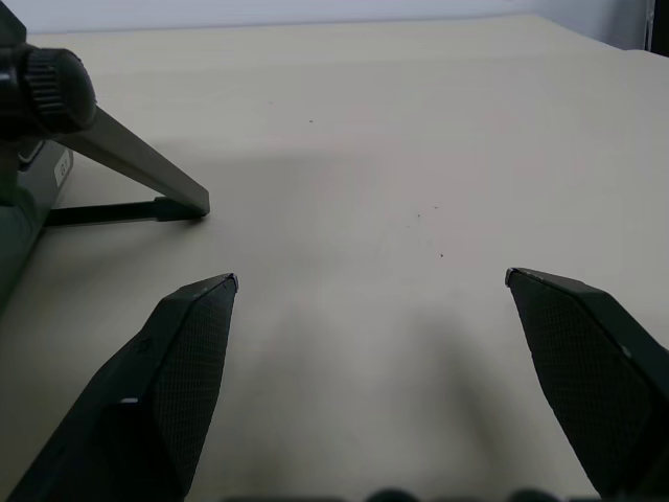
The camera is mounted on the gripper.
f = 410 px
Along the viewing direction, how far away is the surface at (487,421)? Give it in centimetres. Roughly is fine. 11
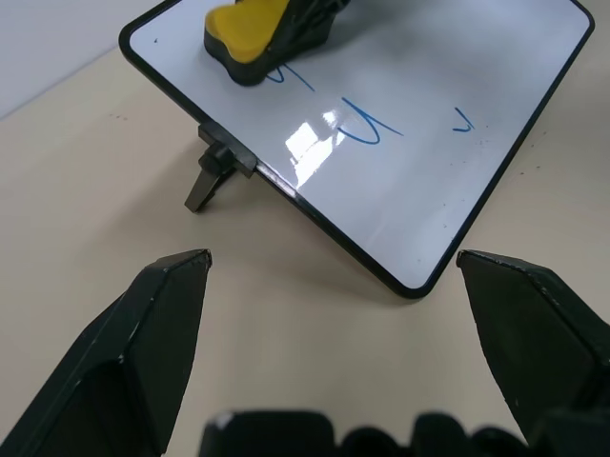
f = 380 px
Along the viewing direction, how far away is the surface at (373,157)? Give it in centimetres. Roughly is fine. 20
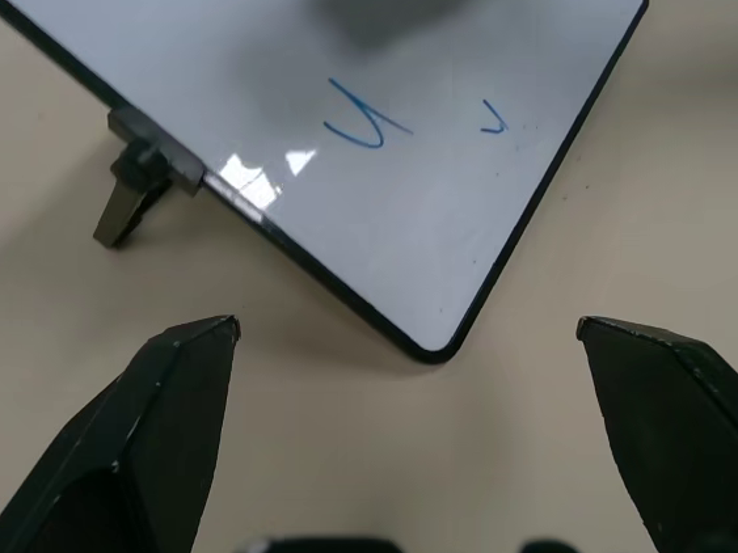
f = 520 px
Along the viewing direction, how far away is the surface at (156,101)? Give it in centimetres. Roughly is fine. 17
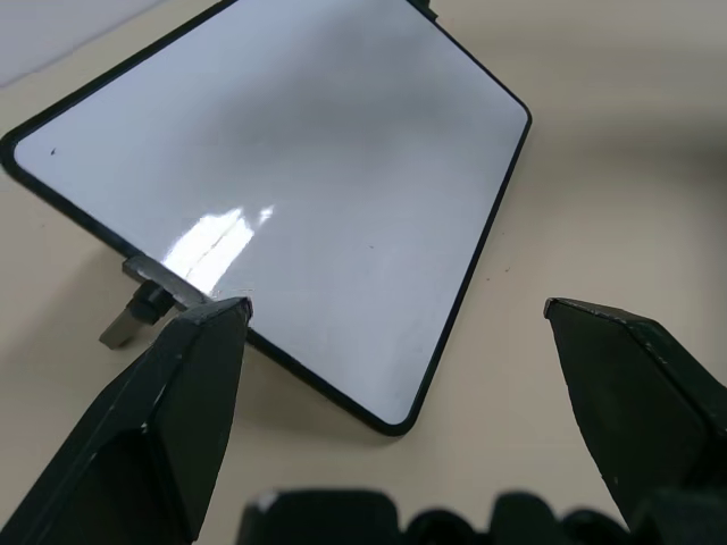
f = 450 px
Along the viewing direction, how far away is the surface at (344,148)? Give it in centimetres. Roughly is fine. 24
